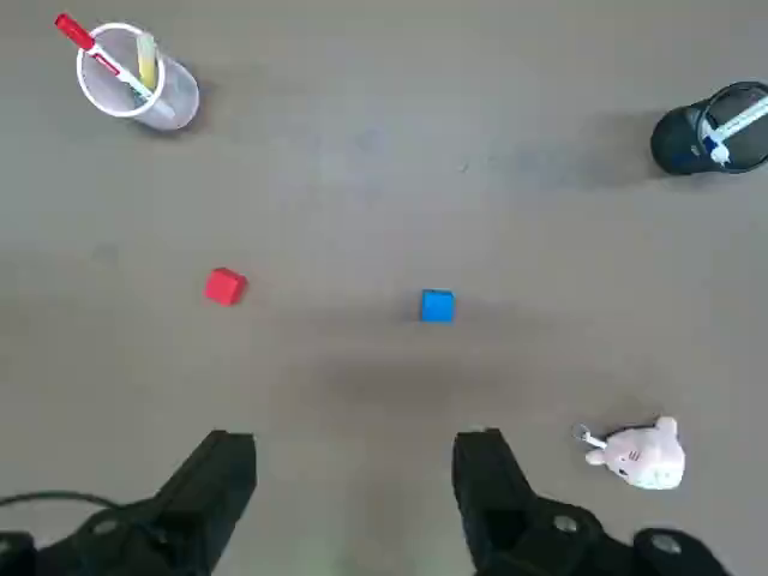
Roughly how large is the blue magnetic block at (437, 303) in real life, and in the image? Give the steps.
Actual span ~ 4.0 cm
Edge pixels: (436, 322), (438, 290)
Span in pixels = sqrt((438 - 436)**2 + (322 - 290)**2) = 32 px
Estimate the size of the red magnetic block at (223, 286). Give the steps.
Actual span ~ 4.4 cm
Edge pixels: (207, 279), (241, 294)
Span in pixels = sqrt((241 - 207)**2 + (294 - 279)**2) = 37 px
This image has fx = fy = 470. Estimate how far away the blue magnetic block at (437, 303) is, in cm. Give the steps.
Depth = focal length * actual span / span in pixels = 470 * 4.0 / 32 = 58.8 cm
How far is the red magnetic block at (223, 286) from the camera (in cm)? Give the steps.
Depth = focal length * actual span / span in pixels = 470 * 4.4 / 37 = 55.9 cm
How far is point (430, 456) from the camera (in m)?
0.632
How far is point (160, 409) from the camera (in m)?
0.624
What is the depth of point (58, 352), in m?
0.613
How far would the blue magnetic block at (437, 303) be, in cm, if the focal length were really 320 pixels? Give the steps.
Depth = focal length * actual span / span in pixels = 320 * 4.0 / 32 = 40.0 cm
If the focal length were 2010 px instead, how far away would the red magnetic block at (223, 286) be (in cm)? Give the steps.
Depth = focal length * actual span / span in pixels = 2010 * 4.4 / 37 = 239.0 cm
